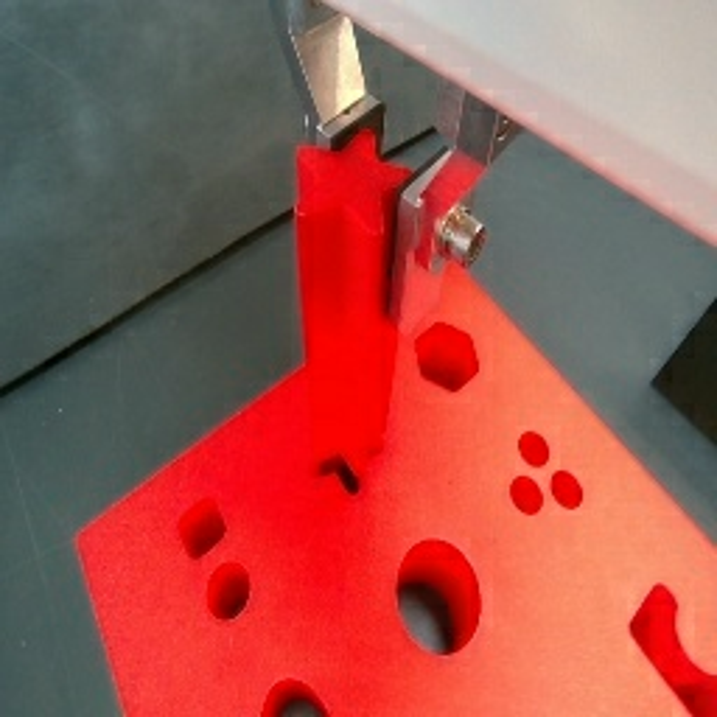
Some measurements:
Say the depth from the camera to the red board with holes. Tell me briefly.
Close to 19.2 cm.
